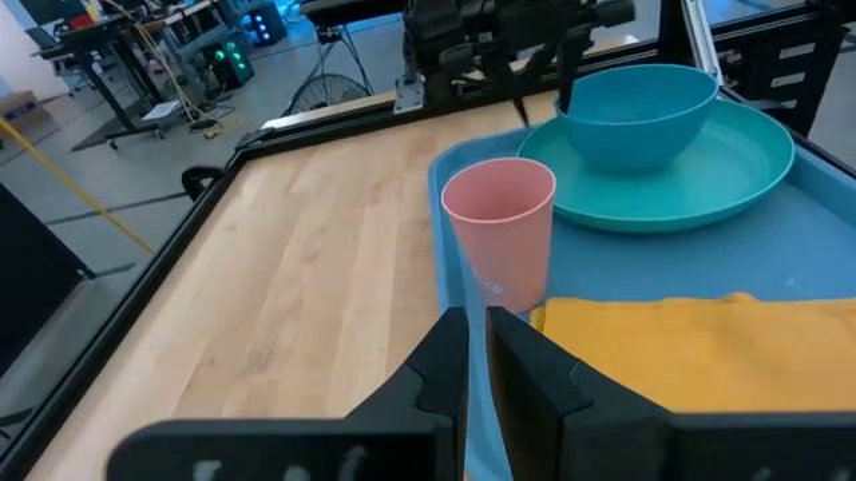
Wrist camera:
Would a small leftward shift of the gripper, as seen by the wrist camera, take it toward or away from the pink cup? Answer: away from
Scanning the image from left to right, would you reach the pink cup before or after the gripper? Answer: after
